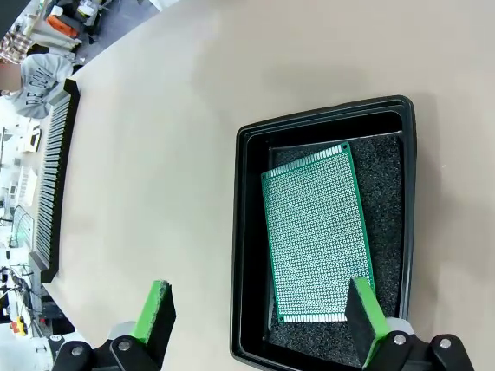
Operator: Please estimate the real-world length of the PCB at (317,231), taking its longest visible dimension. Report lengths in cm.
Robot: About 12cm.
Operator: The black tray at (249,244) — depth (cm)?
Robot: About 24cm.
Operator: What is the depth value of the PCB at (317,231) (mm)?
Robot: About 212mm.
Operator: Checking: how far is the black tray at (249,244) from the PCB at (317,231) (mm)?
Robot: About 55mm.
